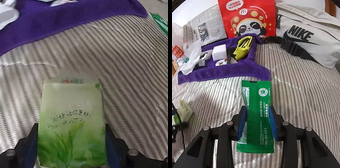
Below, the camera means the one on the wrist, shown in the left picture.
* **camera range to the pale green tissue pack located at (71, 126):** 3.8 inches
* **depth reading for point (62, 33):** 7.2 inches
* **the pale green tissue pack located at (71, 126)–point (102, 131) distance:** 1.0 inches
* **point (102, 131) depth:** 3.9 inches
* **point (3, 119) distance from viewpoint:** 4.6 inches
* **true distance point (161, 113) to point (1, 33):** 8.5 inches
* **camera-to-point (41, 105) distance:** 4.0 inches
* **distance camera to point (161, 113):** 5.4 inches
